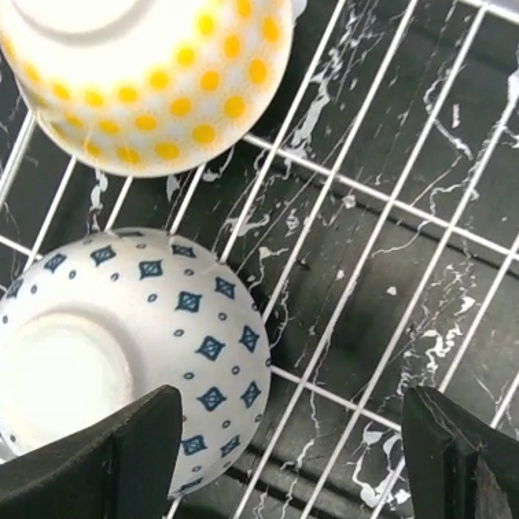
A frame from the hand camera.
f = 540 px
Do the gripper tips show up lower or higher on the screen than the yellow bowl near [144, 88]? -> lower
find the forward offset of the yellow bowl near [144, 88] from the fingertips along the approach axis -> 103 millimeters
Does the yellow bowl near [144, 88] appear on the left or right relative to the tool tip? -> left
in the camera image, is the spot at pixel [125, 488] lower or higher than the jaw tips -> lower
